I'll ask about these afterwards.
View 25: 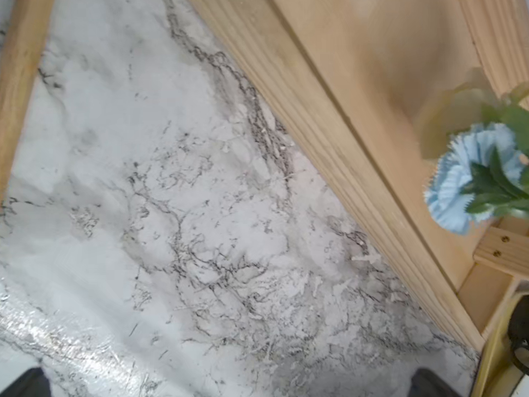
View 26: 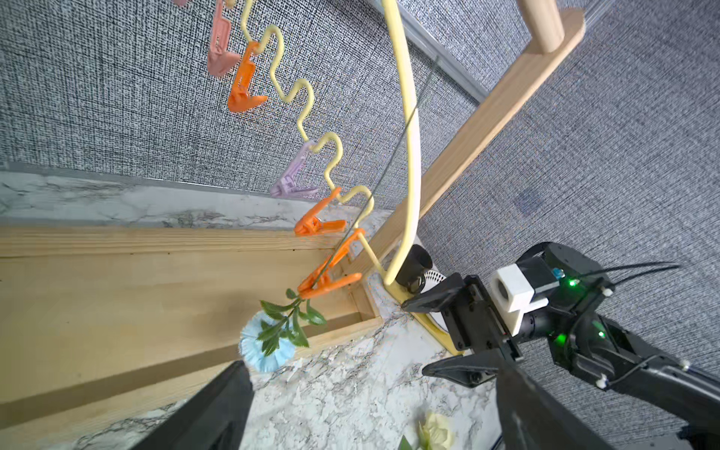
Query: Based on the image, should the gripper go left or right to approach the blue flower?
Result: left
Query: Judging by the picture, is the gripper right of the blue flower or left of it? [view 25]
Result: left
